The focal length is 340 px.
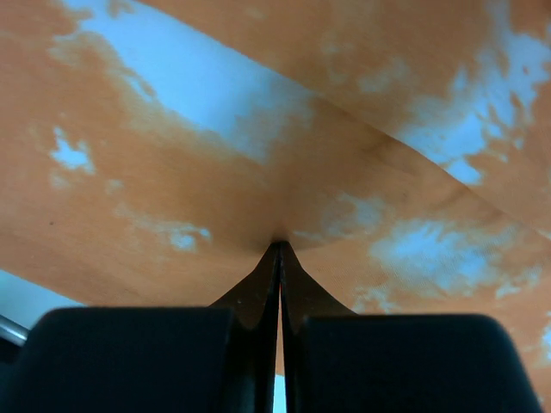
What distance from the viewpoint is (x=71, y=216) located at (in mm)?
136

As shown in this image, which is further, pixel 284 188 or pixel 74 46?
pixel 284 188

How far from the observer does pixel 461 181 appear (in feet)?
0.456

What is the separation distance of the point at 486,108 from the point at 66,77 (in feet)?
0.469

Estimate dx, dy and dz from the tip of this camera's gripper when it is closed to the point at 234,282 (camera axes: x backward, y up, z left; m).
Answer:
(-0.015, -0.018, 0.021)

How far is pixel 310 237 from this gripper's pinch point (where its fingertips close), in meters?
0.016

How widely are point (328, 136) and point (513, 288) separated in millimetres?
144

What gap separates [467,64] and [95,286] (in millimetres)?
180

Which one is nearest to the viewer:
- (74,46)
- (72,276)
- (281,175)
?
(74,46)

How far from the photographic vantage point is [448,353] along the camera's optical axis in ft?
0.102

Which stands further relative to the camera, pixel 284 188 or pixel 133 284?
pixel 133 284

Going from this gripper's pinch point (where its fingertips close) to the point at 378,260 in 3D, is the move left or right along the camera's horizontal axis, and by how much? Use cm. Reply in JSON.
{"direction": "right", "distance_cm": 4.9}

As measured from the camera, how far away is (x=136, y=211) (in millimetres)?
137

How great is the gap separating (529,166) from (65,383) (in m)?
0.165

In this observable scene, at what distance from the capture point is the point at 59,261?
14.9 centimetres

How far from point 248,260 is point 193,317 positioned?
12.3 cm

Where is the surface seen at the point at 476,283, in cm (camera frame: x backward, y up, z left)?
(-17.8, -4.0, -10.4)

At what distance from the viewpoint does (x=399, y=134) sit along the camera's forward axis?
0.410ft

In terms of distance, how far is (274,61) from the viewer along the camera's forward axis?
10.7cm

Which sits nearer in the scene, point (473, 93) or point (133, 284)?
point (473, 93)

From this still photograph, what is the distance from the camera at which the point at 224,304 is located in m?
0.082

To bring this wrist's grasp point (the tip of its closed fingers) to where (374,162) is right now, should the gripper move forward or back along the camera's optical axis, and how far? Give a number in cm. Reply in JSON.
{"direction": "back", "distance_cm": 1.8}

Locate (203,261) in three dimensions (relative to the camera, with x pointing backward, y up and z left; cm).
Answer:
(-15.6, -2.5, 3.5)

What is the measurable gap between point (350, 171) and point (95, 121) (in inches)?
3.70

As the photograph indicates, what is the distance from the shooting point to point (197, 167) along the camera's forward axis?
127 mm

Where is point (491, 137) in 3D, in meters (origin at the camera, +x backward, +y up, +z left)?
(-0.128, 0.027, -0.080)

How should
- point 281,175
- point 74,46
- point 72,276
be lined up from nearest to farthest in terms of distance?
point 74,46 → point 281,175 → point 72,276
